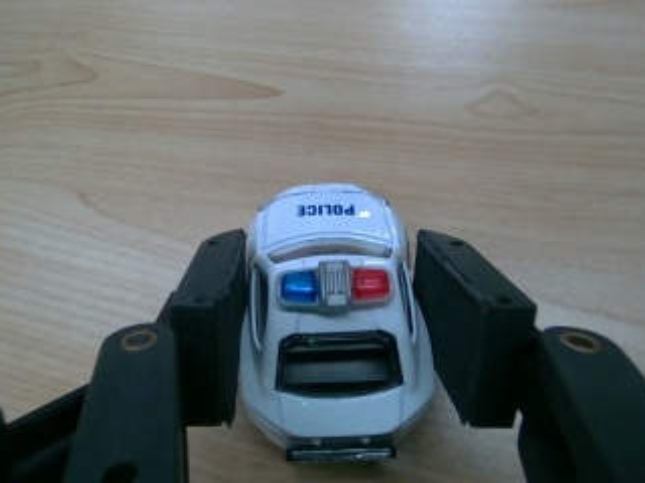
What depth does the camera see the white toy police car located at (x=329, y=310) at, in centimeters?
Estimated at 8.2 cm.
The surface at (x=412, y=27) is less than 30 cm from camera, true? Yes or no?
Yes
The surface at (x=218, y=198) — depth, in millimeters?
Depth: 135 mm.
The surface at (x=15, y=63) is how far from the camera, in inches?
6.4 in, roughly.
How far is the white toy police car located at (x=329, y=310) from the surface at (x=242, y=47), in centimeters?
That's roughly 12.1 cm.
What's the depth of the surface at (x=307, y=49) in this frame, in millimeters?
That's 159 mm.
